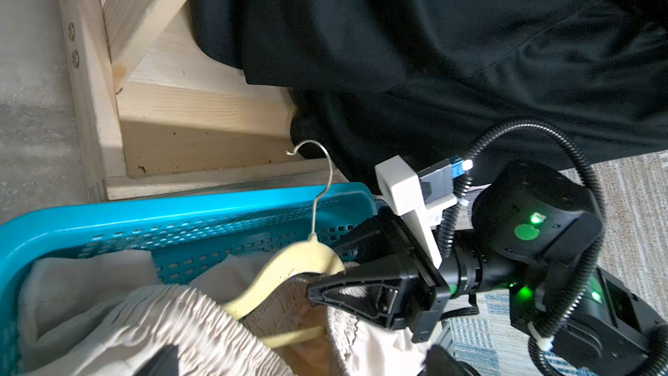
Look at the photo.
Prompt: How far past the fingertips, in the pointing direction, is the blue bin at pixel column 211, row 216? Tell me briefly.
Response: I'd say 102 mm.

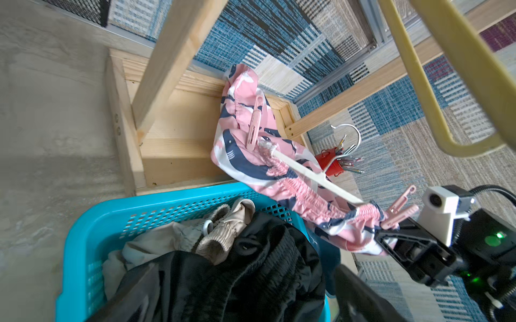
Prompt: How far past the fingertips, in the pointing direction, is the pink clothespin at pixel column 396, row 216? Tell me briefly.
Response: I'd say 167 mm.

